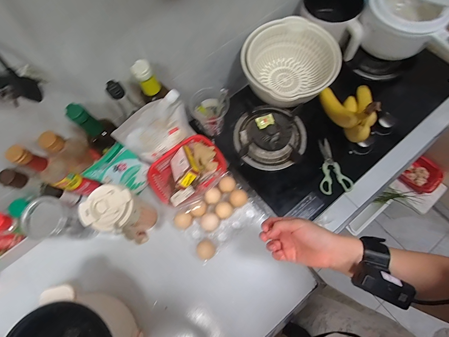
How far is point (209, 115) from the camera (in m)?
0.59
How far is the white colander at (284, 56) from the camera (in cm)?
65.6
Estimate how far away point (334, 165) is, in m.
0.62
